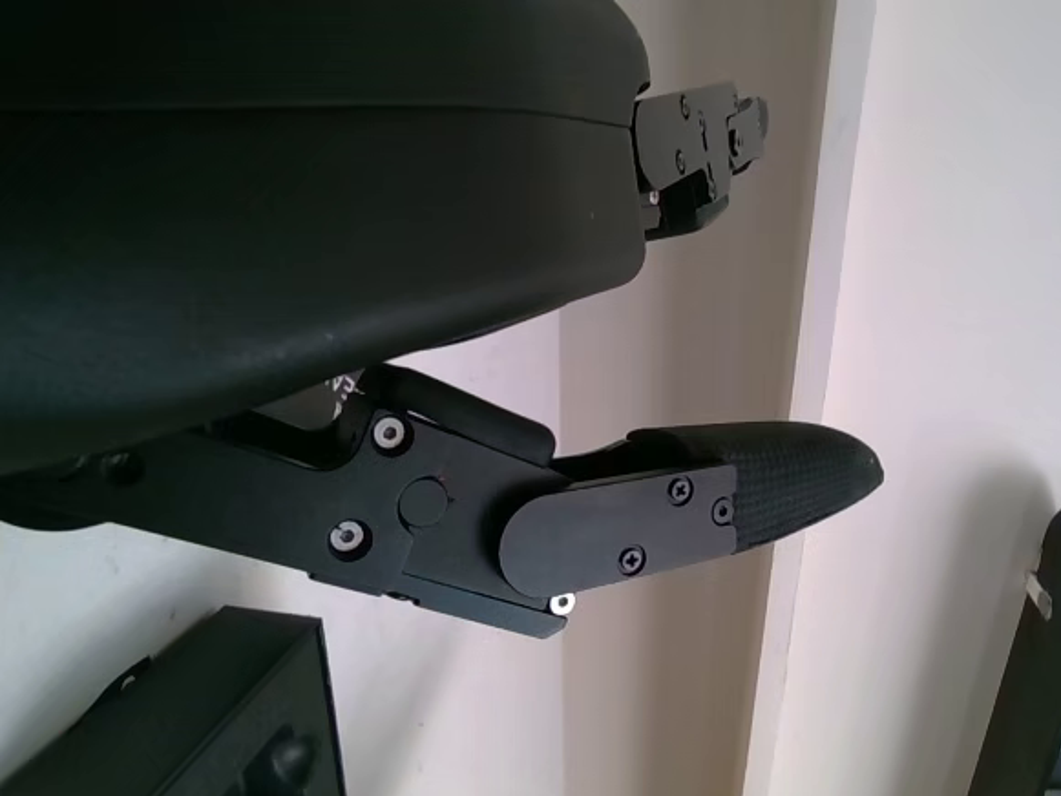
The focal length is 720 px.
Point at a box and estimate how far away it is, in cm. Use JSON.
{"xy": [185, 776], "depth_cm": 16.1}
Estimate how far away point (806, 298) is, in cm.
55.0
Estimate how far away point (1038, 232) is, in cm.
56.6
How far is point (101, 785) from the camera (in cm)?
15.5
